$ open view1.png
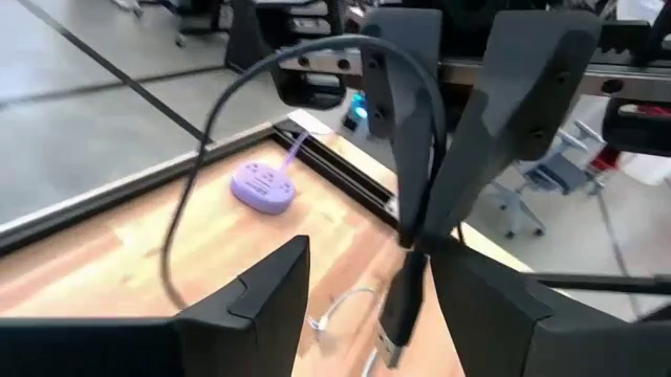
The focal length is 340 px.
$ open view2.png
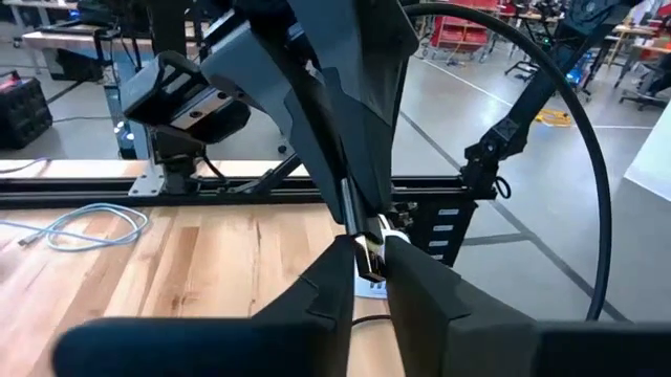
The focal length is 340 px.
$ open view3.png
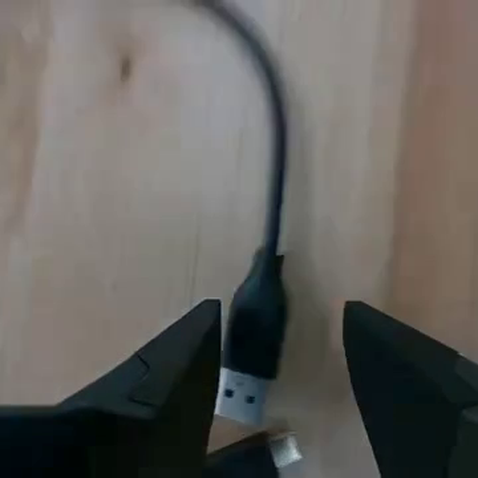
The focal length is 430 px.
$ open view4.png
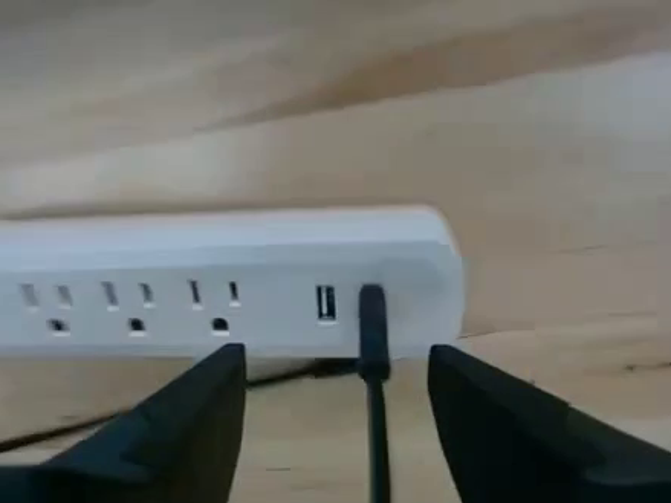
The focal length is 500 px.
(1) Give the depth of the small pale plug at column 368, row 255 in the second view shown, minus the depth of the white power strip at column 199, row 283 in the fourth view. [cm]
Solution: -6cm
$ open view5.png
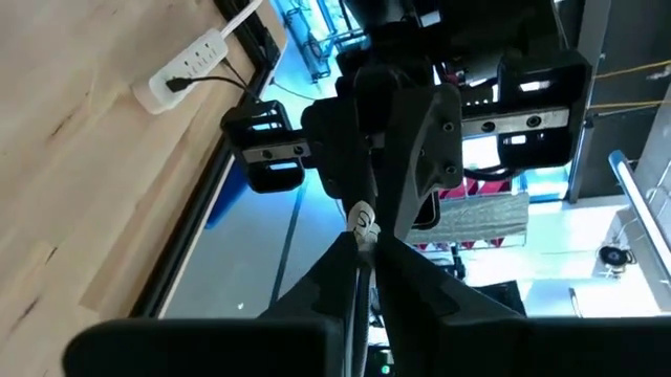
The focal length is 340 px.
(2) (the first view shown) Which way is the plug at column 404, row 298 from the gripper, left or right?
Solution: right
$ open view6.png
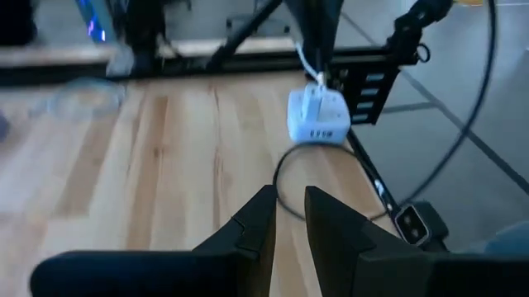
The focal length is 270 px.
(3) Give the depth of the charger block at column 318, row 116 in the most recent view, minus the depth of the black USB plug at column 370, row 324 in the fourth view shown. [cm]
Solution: 30cm
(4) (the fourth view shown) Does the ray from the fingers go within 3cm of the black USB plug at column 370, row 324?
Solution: yep
